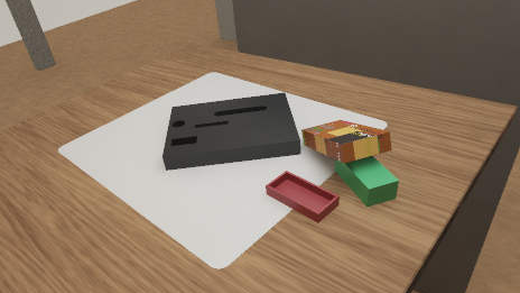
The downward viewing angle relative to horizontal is 33 degrees.
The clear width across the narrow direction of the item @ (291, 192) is 1.5 inches.
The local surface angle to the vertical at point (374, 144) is 21 degrees.
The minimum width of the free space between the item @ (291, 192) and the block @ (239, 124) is 2.2 inches.
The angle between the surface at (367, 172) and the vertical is 90 degrees.
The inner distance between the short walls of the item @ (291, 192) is 3.2 inches.
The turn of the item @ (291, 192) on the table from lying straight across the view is 44 degrees.
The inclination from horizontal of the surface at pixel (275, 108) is 0 degrees.
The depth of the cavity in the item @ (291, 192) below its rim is 0.5 inches.
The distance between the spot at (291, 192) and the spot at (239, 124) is 6.9 inches.
